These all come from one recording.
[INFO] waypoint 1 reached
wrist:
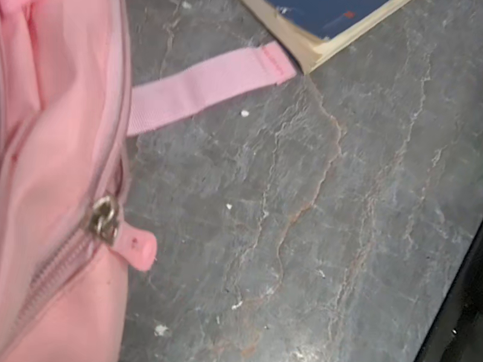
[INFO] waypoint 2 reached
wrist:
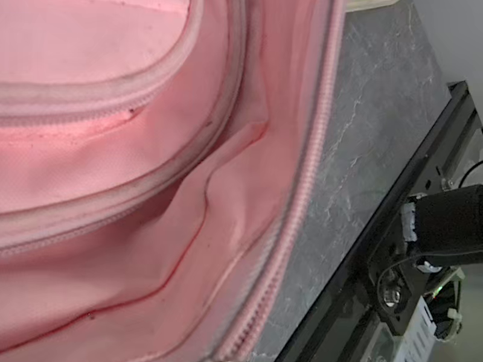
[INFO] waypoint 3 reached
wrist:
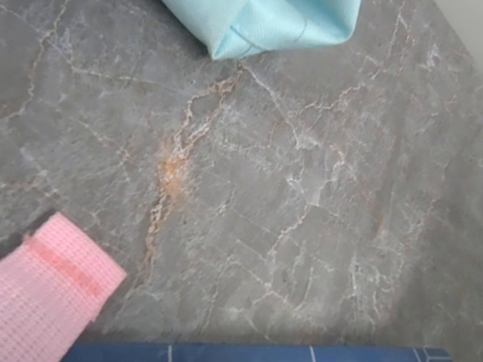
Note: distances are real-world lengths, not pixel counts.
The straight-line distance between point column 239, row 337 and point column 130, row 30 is eleven centimetres.
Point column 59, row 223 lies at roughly eleven centimetres from the camera.
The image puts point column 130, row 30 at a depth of fifteen centimetres.
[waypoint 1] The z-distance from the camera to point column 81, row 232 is thirteen centimetres.
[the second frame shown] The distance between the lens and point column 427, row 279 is thirty-eight centimetres.
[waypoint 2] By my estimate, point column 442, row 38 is sixty centimetres from the camera.
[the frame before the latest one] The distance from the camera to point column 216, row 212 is twelve centimetres.
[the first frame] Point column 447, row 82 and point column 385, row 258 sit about fifteen centimetres from each other.
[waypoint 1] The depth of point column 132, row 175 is twenty-one centimetres.
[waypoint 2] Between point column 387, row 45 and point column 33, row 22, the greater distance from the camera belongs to point column 387, row 45.
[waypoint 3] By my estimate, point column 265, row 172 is sixteen centimetres from the camera.
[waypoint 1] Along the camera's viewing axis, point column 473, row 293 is twenty-five centimetres out.
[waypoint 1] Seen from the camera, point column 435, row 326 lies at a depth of twenty-four centimetres.
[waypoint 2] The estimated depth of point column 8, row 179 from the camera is eleven centimetres.
